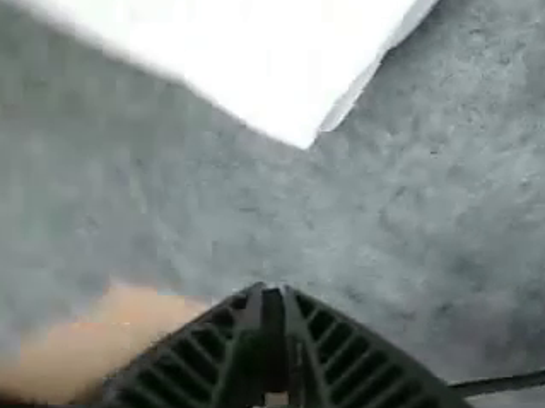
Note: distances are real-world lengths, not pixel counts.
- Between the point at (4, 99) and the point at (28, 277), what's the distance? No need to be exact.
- The distance of the point at (4, 99) from the point at (28, 277) is about 61 millimetres.
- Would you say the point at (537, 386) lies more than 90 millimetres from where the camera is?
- Yes.
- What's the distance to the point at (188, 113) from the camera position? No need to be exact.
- Seen from the camera, the point at (188, 113) lies at a depth of 193 millimetres.
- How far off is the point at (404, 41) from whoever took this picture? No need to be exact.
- The point at (404, 41) sits 169 millimetres from the camera.
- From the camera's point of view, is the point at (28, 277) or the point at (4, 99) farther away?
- Of the point at (4, 99) and the point at (28, 277), the one farther from the camera is the point at (28, 277).
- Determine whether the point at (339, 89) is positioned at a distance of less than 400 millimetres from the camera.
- Yes.
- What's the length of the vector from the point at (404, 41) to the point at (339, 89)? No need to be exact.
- The Euclidean distance from the point at (404, 41) to the point at (339, 89) measures 19 millimetres.
